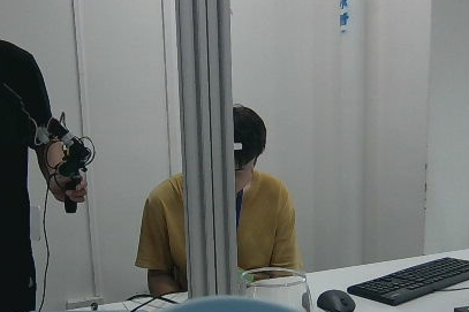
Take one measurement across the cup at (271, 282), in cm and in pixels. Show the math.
Actual span ~ 6.6 cm
Endpoints: (241, 274), (310, 294)
Span in pixels = sqrt((310 - 241)**2 + (294 - 274)**2) = 72 px
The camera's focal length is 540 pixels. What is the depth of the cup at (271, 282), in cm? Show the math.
Depth = focal length * actual span / span in pixels = 540 * 6.6 / 72 = 49.5 cm
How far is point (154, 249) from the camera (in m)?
1.67
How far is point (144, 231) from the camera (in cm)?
167.0
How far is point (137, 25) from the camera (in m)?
2.37
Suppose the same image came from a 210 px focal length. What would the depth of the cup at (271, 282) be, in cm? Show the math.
Depth = focal length * actual span / span in pixels = 210 * 6.6 / 72 = 19.2 cm
